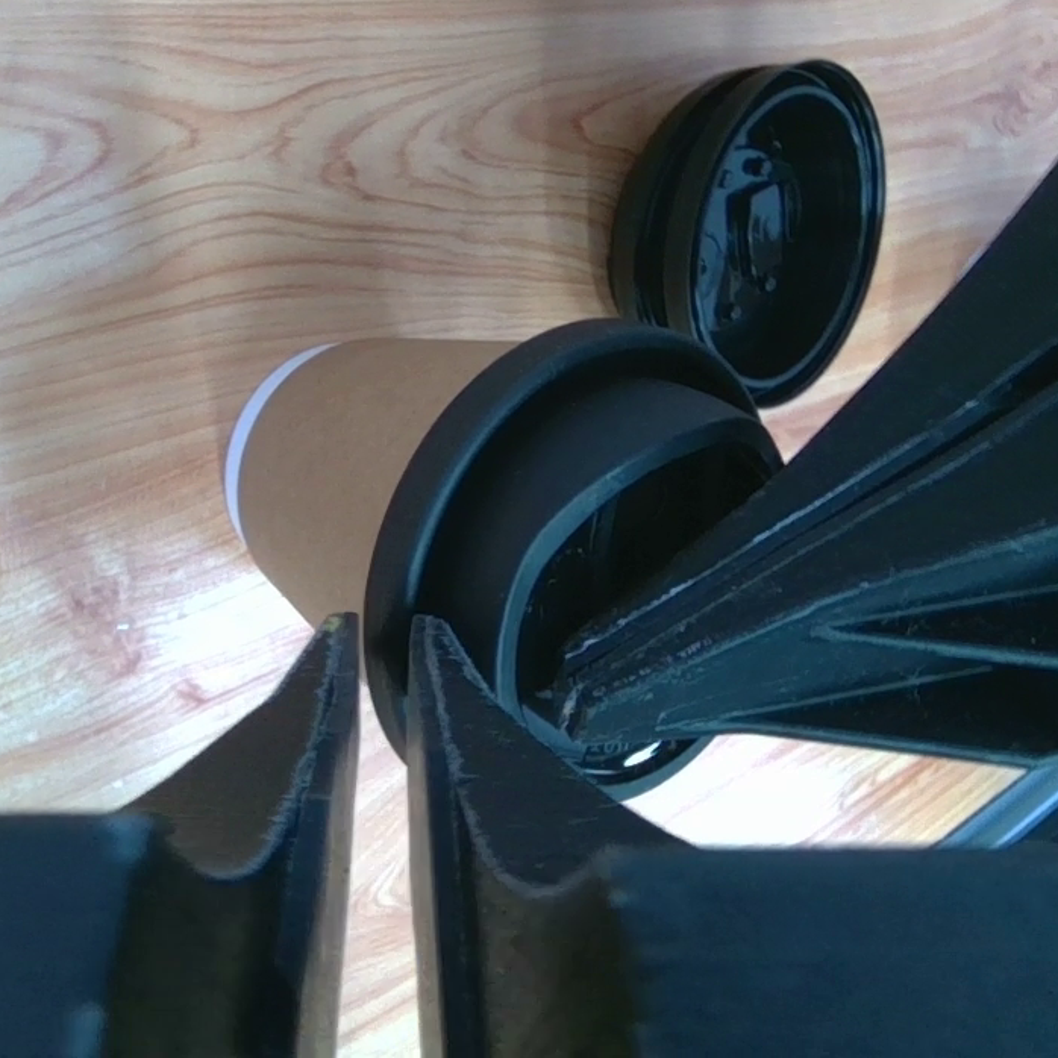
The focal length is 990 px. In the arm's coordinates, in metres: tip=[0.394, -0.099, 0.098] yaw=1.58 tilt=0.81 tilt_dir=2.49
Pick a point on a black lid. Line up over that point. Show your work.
Black lid: pixel (755, 188)
Spot straight below the gripper: (373, 640)
Offset right in the image ~ 0.165 m
Offset up in the image ~ 0.076 m
Image right, in the arm's axes = (cos(yaw), sin(yaw)) = (cos(1.58), sin(1.58)) = (-0.009, 1.000)
Image up, in the arm's axes = (-sin(yaw), cos(yaw)) = (-1.000, -0.009)
Move = offset right * image right + offset up * image up = 0.165 * (-0.009, 1.000) + 0.076 * (-1.000, -0.009) = (-0.077, 0.164) m
Goal = tip + move = (0.394, -0.099) + (-0.077, 0.164) = (0.317, 0.065) m
Length of the move = sqrt((-0.077)**2 + 0.164**2) = 0.181 m
Lined up to begin with (within 0.02 m)? 0.181 >= 0.02, so no
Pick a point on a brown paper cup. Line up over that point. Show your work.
Brown paper cup: pixel (344, 408)
Spot straight below the gripper: (373, 640)
Offset right in the image ~ 0.018 m, after correcting for the viewing angle (in raw pixels, the point is left of the landing spot)
Offset up in the image ~ 0.029 m
Image right, in the arm's axes = (cos(yaw), sin(yaw)) = (cos(1.58), sin(1.58)) = (-0.009, 1.000)
Image up, in the arm's axes = (-sin(yaw), cos(yaw)) = (-1.000, -0.009)
Move = offset right * image right + offset up * image up = 0.018 * (-0.009, 1.000) + 0.029 * (-1.000, -0.009) = (-0.029, 0.018) m
Goal = tip + move = (0.394, -0.099) + (-0.029, 0.018) = (0.365, -0.081) m
Length of the move = sqrt((-0.029)**2 + 0.018**2) = 0.034 m
Lined up to begin with (within 0.02 m)? 0.034 >= 0.02, so no
